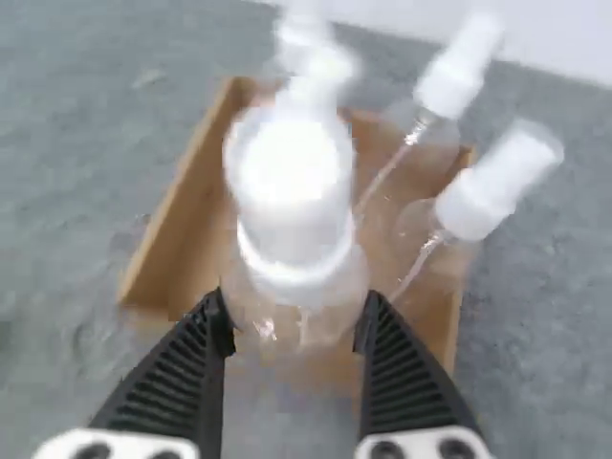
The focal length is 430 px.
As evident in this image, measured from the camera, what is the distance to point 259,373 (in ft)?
0.75

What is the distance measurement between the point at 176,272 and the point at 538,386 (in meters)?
0.22

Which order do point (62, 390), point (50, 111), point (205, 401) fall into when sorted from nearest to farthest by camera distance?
point (205, 401) → point (62, 390) → point (50, 111)

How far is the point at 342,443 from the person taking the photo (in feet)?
0.72

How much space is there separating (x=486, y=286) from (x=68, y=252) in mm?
260

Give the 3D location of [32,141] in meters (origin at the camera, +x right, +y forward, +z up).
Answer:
(-0.199, 0.305, 0.063)

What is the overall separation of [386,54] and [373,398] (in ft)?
1.25

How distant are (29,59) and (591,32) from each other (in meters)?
0.48

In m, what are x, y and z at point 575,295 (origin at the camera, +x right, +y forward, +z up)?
(0.177, 0.293, -0.045)

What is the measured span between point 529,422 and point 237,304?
204 mm

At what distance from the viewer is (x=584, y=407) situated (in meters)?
0.24

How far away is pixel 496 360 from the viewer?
252mm

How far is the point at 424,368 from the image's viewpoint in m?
0.10

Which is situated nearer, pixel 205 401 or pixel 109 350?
pixel 205 401

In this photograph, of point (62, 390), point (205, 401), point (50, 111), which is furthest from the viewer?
point (50, 111)

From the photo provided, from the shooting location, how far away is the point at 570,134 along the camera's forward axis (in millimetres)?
379

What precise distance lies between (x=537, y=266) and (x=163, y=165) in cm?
27.3

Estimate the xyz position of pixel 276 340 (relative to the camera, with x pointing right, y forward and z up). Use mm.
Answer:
(-10, 116, -30)

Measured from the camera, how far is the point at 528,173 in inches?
5.35

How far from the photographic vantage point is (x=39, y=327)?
0.23 m

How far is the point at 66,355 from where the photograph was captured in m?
0.22

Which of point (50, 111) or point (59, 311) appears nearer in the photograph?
point (59, 311)
